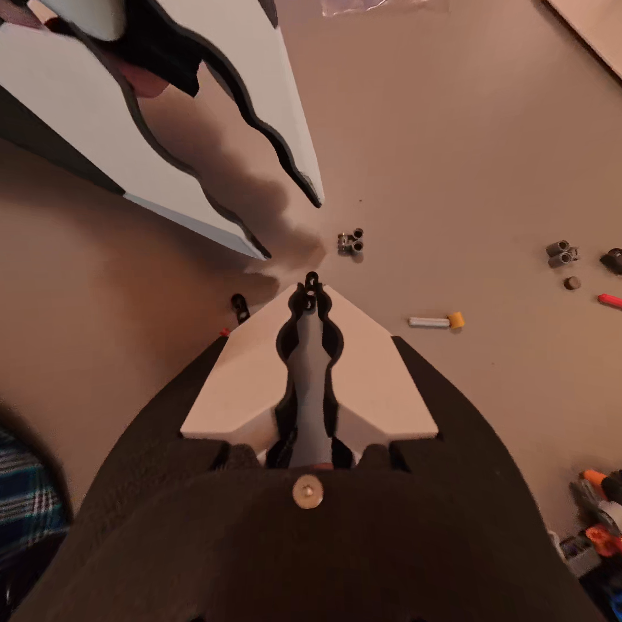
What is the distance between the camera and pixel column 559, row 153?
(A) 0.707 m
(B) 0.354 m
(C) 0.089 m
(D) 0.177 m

D

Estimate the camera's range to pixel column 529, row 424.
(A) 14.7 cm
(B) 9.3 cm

A

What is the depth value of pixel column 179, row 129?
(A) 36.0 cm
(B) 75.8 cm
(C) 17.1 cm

C

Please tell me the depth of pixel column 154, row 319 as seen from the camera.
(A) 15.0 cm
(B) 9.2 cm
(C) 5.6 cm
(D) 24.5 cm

A

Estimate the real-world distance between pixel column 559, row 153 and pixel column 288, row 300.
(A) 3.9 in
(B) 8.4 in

B

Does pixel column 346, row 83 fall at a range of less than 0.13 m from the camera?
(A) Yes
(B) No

B

